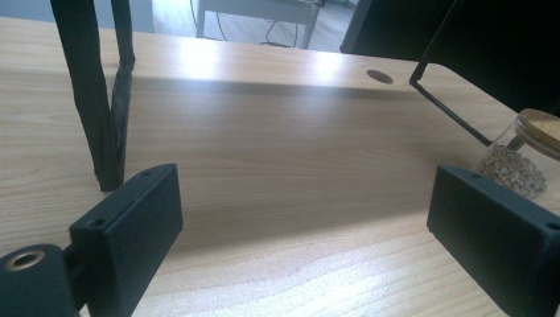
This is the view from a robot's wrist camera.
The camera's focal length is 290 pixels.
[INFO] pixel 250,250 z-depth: 19 centimetres
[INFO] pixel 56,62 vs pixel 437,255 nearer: Pixel 437,255
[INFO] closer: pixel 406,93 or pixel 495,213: Pixel 495,213
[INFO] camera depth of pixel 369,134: 34 centimetres
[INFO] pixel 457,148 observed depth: 36 centimetres
